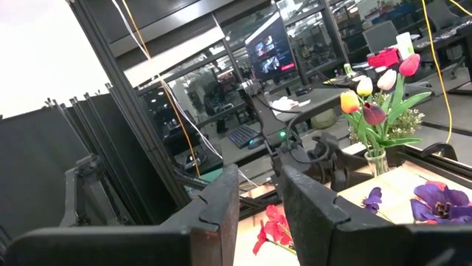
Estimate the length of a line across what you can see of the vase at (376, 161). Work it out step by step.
Physical size ≈ 4.1 cm
Opposite edges: (369, 165), (386, 158)
Apparent size = √((386 − 369)² + (165 − 158)²) = 18 px
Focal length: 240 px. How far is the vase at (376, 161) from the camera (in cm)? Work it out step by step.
Distance from the camera = focal length × physical size / apparent size = 240 × 4.1 / 18 = 54.7 cm
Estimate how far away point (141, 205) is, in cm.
278.2
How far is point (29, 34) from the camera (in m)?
2.439
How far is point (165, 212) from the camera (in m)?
3.070
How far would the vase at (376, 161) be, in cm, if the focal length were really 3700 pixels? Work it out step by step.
Distance from the camera = focal length × physical size / apparent size = 3700 × 4.1 / 18 = 842.8 cm
